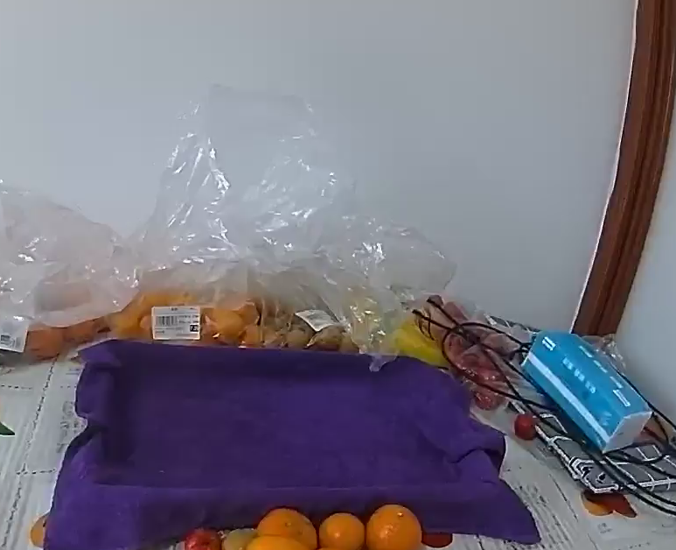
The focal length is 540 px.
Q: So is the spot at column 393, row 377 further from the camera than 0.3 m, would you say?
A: yes
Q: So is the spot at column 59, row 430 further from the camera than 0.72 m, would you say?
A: no
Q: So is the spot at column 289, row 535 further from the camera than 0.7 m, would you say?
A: no
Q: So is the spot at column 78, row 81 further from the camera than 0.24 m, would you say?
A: yes
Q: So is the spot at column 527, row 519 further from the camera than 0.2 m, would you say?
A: yes
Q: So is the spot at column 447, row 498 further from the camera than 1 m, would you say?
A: no
